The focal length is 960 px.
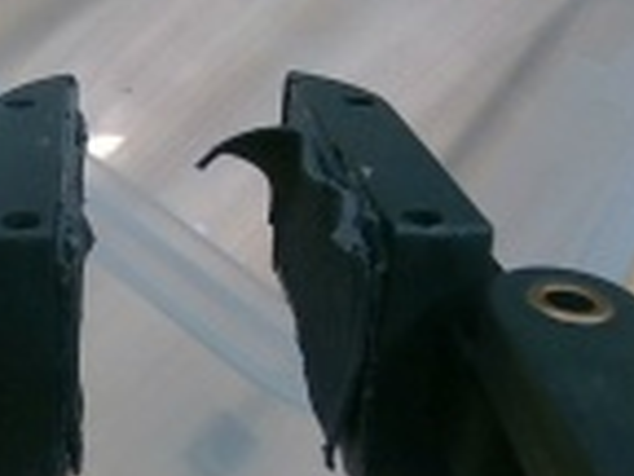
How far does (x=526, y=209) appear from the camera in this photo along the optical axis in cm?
29.9

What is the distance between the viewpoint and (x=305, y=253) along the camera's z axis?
10.3 cm

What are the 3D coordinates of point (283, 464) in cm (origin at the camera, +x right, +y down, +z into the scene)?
(-0.9, 5.2, 22.8)

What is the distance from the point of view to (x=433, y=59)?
1.077ft

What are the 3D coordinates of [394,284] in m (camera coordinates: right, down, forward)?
(0.006, 0.004, 0.085)

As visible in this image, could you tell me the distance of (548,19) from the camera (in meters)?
0.36

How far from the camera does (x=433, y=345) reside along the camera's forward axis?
0.289 ft

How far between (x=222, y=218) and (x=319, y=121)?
16.1cm

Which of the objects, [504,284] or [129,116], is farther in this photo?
[129,116]

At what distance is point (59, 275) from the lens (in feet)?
0.26

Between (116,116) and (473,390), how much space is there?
8.11 inches

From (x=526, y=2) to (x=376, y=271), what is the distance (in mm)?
297

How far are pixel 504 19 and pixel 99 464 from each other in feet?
0.72

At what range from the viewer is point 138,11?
30.2 centimetres

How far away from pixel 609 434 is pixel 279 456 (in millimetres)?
168

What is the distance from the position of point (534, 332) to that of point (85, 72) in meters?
0.23

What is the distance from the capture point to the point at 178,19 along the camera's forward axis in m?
0.30

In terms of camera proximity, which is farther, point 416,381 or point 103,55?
point 103,55

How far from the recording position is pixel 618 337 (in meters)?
0.08

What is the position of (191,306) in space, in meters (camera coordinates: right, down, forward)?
(-0.017, 0.009, 0.129)
